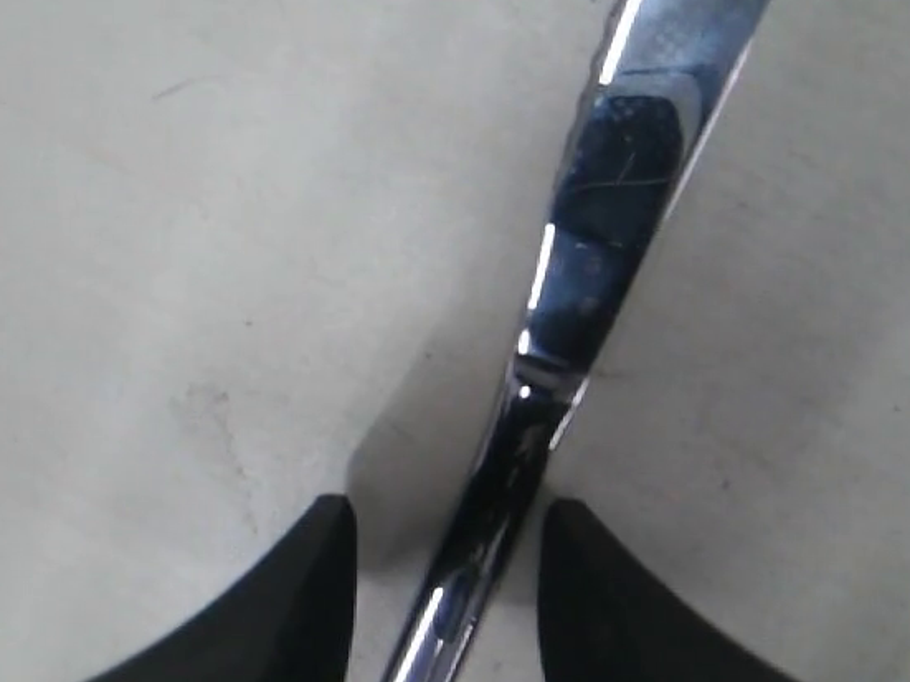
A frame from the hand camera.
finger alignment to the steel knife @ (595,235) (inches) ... 0.8 to the right, 2.0 up
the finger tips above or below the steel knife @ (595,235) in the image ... below
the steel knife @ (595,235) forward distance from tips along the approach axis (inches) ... 0.3
